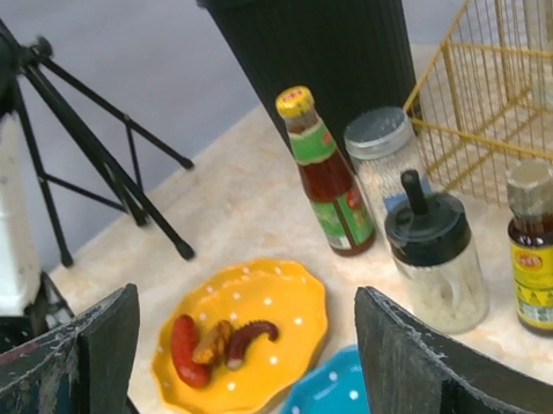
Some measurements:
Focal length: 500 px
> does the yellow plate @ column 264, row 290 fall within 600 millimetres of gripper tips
yes
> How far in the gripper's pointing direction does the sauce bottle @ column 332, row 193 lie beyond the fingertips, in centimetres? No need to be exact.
about 26 centimetres
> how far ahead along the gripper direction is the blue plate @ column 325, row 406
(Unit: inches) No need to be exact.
about 3 inches
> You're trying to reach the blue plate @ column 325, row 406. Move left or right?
right
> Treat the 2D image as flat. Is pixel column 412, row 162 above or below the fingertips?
above
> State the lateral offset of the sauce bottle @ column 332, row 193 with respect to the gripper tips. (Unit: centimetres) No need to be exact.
8 centimetres to the right
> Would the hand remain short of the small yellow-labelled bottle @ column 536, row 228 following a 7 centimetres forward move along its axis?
yes
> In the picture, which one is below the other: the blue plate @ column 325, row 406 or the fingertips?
the blue plate @ column 325, row 406
